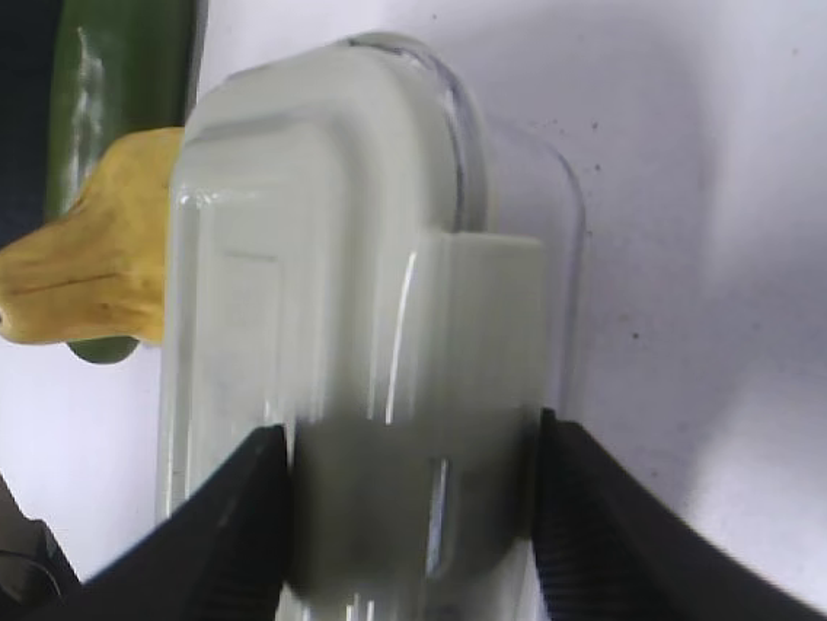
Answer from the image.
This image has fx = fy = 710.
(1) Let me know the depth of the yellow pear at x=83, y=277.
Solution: It's roughly 19.2 cm from the lens.
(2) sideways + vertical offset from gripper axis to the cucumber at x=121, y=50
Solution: To line the gripper up with the cucumber at x=121, y=50 in its own frame, it should move 10.2 cm to the left and 5.5 cm up.
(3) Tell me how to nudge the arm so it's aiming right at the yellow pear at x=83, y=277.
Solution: It needs 8.7 cm to the left and 0.5 cm up.
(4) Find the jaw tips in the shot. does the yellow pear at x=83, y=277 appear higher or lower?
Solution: In the shot, the yellow pear at x=83, y=277 appears higher than the jaw tips.
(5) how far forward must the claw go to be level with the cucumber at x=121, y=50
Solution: Something like 18.0 cm.
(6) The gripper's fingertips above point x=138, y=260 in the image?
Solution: No.
